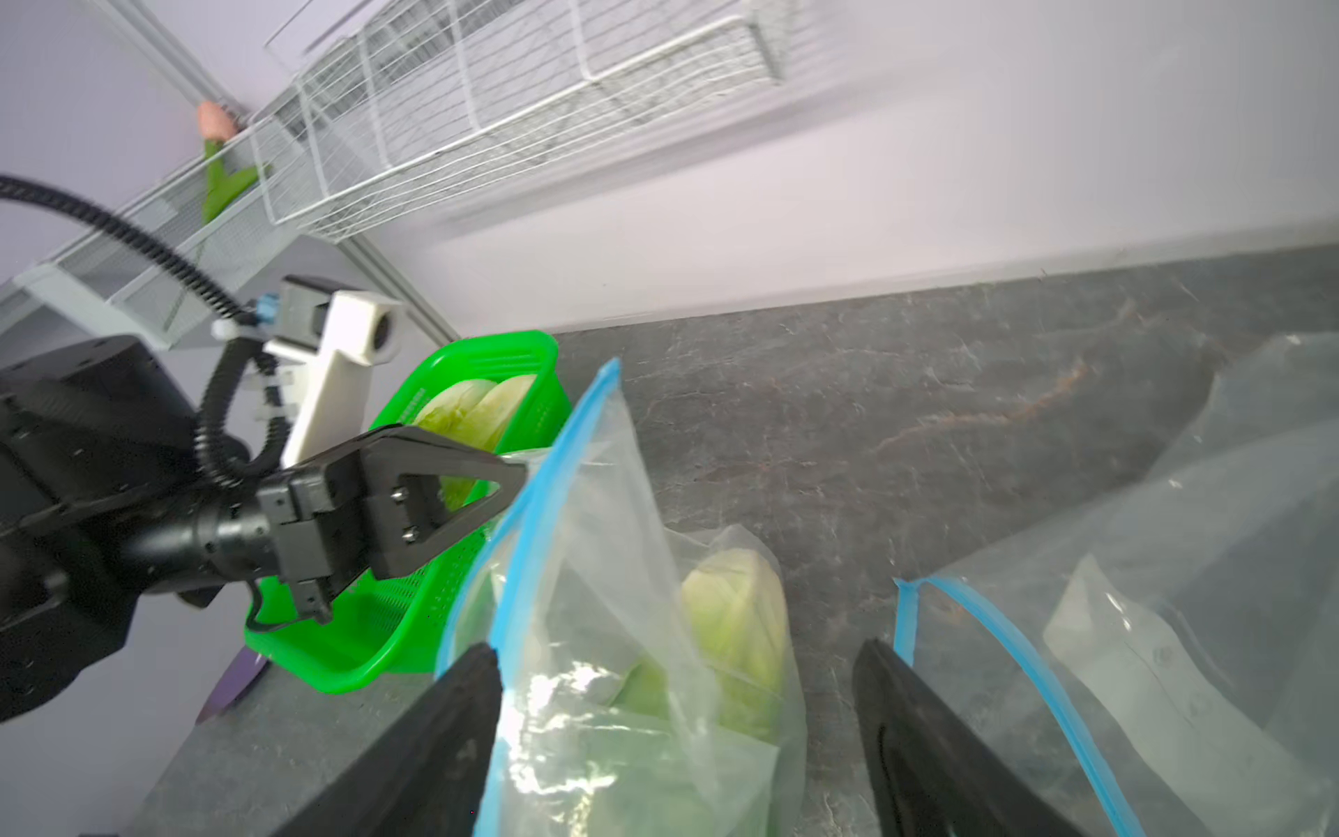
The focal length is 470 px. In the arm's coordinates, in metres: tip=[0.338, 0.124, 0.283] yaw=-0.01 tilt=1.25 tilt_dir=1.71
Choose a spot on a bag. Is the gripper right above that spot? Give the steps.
Bag: pixel (1127, 643)
Where the gripper would land: (860, 809)
Error right in the picture: about 0.165 m
Error up in the picture: about 0.067 m
Picture right, in the arm's axes = (cos(yaw), sin(yaw)) = (cos(-0.01), sin(-0.01)) = (1.000, -0.010)
Picture up, in the arm's axes = (-sin(yaw), cos(yaw)) = (0.010, 1.000)
Move = error right * picture right + error up * picture up = 0.165 * (1.000, -0.010) + 0.067 * (0.010, 1.000) = (0.166, 0.065) m
New position = tip + move = (0.338, 0.124) + (0.166, 0.065) = (0.504, 0.189) m
Length of the move = sqrt(0.166^2 + 0.065^2) = 0.178 m
Lined up (within 0.02 m)? 0.178 >= 0.02, so no
